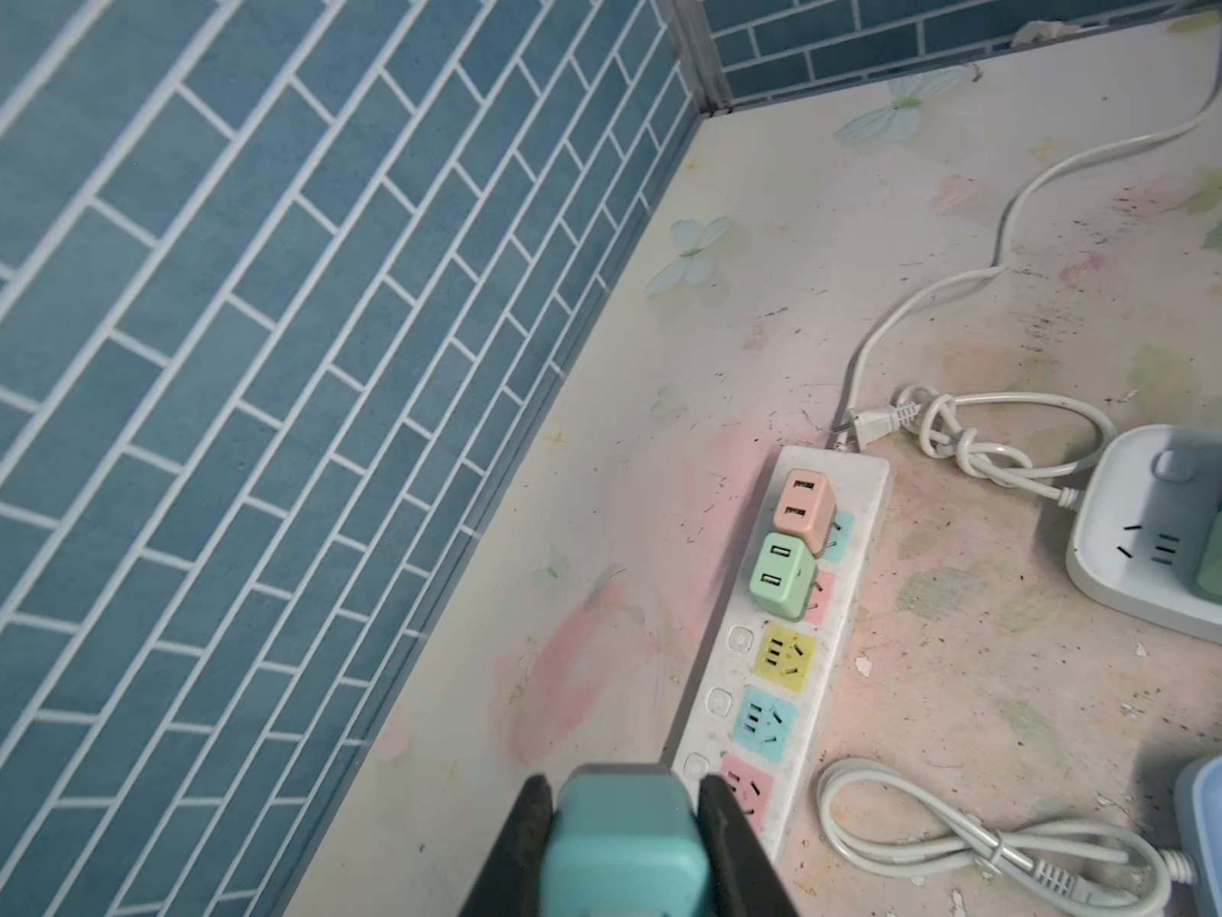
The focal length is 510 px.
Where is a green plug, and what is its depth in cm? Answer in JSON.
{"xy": [781, 575], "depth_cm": 31.6}
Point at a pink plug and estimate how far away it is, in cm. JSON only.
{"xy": [803, 501], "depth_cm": 32.7}
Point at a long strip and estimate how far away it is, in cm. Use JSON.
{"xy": [864, 509], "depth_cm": 35.0}
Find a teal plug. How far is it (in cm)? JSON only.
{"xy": [623, 841], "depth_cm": 7.2}
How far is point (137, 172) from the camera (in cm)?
32.3
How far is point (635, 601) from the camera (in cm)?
44.4
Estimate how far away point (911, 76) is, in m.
0.538
